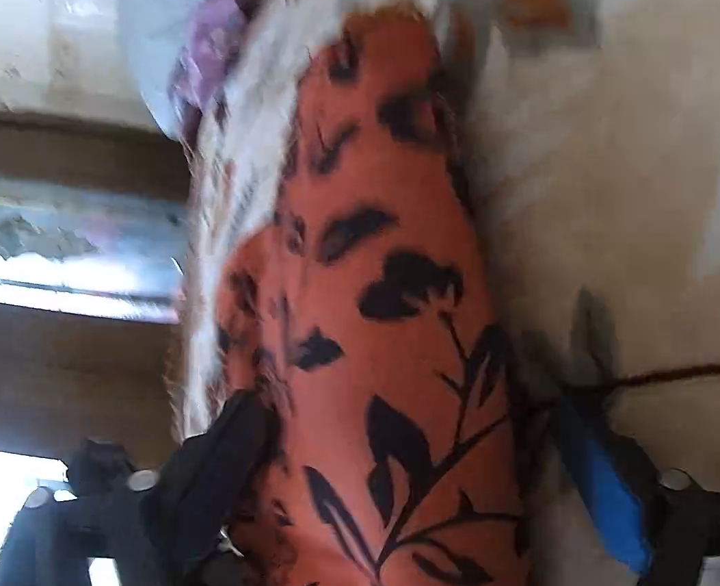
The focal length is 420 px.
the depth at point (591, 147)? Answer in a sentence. Point (591, 147) appears at a camera distance of 10.2 cm.
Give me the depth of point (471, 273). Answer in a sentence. The camera sees point (471, 273) at a depth of 12.0 cm.
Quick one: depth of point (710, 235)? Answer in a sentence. The range from the camera to point (710, 235) is 7.1 cm.
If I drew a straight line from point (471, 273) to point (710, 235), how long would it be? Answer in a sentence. The Euclidean distance from point (471, 273) to point (710, 235) measures 6.8 cm.
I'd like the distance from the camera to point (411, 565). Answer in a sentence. In camera coordinates, point (411, 565) has a depth of 9.5 cm.
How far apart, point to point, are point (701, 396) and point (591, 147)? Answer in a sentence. The direct distance between point (701, 396) and point (591, 147) works out to 7.5 cm.
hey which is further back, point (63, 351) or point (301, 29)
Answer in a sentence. Of point (63, 351) and point (301, 29), the more remote from the camera is point (63, 351).
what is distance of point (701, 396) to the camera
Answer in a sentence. The distance between the camera and point (701, 396) comes out to 6.9 cm.
